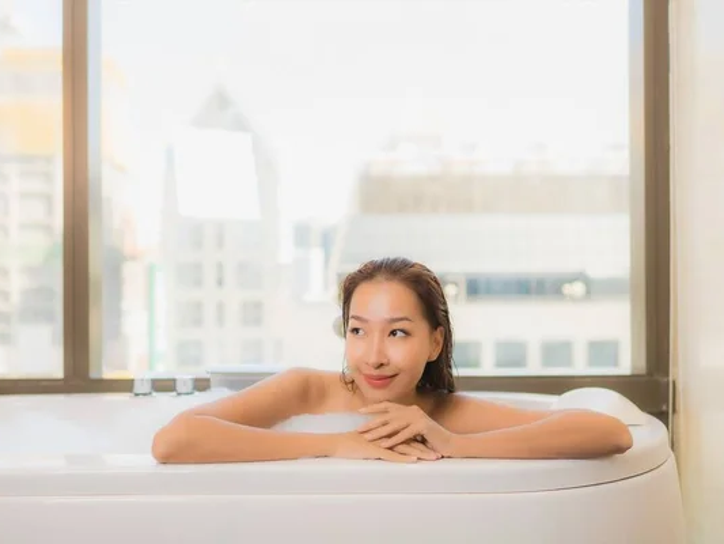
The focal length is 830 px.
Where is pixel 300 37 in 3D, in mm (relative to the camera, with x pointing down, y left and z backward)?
(-668, 174, -2377)

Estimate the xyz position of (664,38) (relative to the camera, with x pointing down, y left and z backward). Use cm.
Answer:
(-61, -80, -220)

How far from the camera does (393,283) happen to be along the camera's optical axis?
135 cm

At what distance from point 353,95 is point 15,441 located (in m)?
1.27

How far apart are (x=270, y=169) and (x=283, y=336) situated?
1.57ft

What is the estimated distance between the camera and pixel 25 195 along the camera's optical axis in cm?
227

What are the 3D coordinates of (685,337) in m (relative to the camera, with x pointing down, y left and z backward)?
(0.16, -0.78, -2.02)

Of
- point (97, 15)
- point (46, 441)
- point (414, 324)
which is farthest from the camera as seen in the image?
point (97, 15)

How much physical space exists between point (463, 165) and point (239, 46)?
72 cm

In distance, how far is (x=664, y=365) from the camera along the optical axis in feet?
7.26

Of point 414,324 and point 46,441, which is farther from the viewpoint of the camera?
point 46,441

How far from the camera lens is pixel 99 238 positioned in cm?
224

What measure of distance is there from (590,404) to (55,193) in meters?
1.53

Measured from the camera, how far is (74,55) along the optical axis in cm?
219

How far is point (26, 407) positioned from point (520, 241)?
4.45ft

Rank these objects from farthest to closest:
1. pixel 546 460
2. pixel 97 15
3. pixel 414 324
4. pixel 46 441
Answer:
pixel 97 15 → pixel 46 441 → pixel 414 324 → pixel 546 460

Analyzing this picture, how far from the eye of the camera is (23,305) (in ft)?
7.50

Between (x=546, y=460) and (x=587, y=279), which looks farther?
(x=587, y=279)

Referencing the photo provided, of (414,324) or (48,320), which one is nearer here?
(414,324)

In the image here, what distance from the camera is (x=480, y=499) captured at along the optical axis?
3.57 feet

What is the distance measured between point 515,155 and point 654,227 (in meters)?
0.42

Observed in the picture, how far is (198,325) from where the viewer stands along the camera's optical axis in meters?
2.37

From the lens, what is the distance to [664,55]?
2203 millimetres
